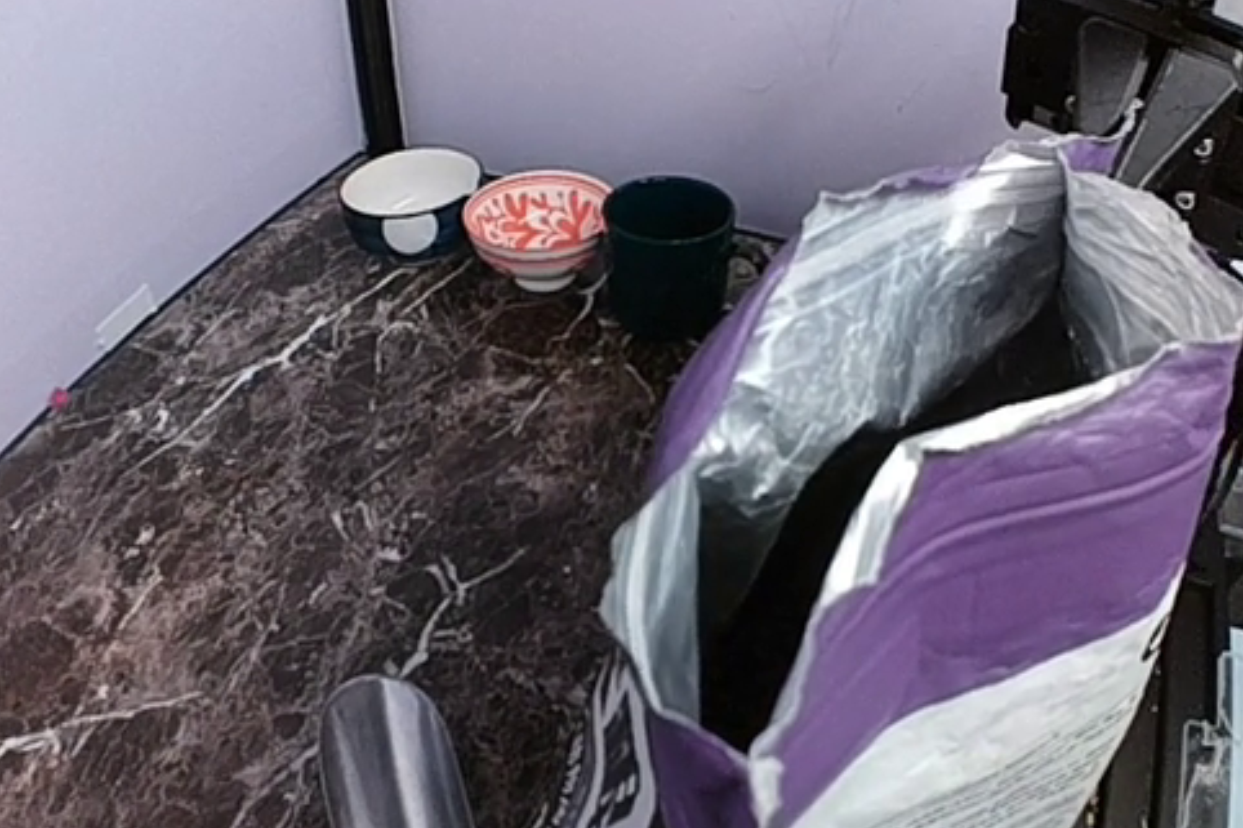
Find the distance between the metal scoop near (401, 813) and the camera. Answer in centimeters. 32.4 centimeters
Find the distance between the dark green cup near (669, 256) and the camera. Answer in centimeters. 55.8 centimeters
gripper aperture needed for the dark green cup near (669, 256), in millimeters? 80 millimeters
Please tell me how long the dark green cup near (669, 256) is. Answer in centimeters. 11.7 centimeters
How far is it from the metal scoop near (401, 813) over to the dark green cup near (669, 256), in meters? 0.369 meters
